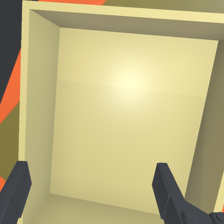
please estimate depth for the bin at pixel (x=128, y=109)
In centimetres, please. 28.3cm
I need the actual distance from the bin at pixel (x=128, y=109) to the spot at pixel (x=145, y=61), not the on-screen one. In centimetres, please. 6.5cm
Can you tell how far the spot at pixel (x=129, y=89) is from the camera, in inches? 10.9in
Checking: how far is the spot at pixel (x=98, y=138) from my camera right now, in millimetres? 295mm
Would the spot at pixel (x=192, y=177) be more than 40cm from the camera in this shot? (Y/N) N
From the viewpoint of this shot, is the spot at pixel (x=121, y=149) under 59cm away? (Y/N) Y
